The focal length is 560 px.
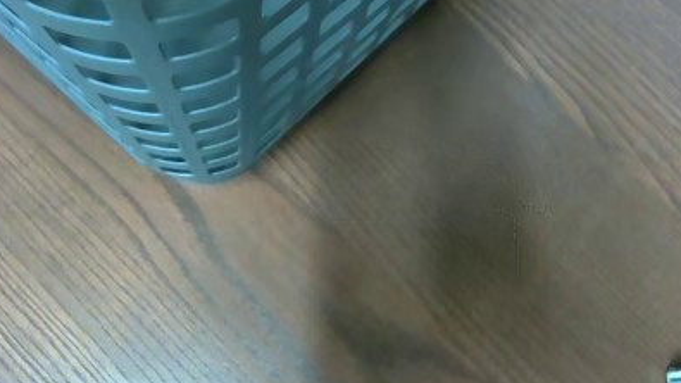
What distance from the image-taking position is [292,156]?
1.199ft

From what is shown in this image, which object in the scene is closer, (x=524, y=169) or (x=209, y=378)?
(x=209, y=378)

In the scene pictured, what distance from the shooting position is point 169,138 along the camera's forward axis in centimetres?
25.5

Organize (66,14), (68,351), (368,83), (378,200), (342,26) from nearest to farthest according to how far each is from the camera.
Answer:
(66,14) < (342,26) < (68,351) < (378,200) < (368,83)

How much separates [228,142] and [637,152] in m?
0.29

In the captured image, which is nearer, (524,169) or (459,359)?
(459,359)

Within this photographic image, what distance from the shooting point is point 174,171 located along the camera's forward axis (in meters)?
0.33

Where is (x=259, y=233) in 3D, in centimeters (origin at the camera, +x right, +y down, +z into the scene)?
(-5.0, 2.6, 34.6)

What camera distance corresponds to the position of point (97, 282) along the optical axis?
0.33 m

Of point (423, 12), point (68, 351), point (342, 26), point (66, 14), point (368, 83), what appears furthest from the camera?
point (423, 12)

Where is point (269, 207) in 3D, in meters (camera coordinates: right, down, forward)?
(-0.045, 0.011, 0.352)

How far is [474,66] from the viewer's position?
405mm

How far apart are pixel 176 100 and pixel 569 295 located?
27.2cm

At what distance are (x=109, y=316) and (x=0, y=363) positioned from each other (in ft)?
0.20

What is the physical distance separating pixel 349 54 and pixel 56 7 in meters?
0.18

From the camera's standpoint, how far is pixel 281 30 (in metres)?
0.21

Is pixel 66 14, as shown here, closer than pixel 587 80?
Yes

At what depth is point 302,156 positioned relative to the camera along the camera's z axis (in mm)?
366

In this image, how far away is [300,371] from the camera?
0.32 metres

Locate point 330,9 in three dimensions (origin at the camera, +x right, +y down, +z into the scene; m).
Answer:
(-0.004, -0.074, 0.233)

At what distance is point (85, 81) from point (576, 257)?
12.04 inches

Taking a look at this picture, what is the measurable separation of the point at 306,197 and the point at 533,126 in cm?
16.8

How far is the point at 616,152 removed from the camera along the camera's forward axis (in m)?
0.40
